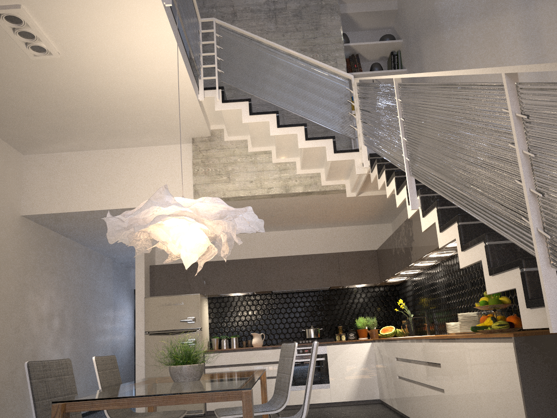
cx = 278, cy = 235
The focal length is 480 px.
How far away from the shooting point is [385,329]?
7.31 m

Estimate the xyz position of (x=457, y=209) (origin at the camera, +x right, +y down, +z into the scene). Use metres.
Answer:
(1.07, -0.16, 2.89)

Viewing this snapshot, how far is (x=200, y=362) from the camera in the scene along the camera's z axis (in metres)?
3.23

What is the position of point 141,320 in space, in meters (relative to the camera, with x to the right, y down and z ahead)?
(-2.01, 1.25, 7.06)

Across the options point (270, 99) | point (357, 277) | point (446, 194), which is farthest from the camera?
point (357, 277)

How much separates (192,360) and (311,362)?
95 centimetres

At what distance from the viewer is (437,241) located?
4623 millimetres

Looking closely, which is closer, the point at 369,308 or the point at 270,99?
the point at 270,99

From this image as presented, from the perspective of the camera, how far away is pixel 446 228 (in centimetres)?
277

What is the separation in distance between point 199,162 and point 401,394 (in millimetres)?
3664

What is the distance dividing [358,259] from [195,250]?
179 inches

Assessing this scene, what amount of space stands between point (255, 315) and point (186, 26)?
4545 millimetres

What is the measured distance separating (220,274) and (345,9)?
4.24 m

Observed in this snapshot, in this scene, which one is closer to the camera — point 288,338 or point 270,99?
point 270,99

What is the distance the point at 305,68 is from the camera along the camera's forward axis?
17.5 ft

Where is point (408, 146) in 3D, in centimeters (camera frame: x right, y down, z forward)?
(88, -61, 328)

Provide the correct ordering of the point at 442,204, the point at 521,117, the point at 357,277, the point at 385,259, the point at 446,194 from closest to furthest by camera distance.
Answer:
the point at 521,117
the point at 446,194
the point at 442,204
the point at 385,259
the point at 357,277

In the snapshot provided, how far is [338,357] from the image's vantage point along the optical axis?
22.7 feet

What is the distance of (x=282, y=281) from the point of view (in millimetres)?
7435

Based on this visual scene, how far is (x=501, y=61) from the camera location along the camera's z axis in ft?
12.6

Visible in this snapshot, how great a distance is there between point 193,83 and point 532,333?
12.9ft

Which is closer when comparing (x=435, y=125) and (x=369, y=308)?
(x=435, y=125)

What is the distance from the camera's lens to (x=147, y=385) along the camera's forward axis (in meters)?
3.08
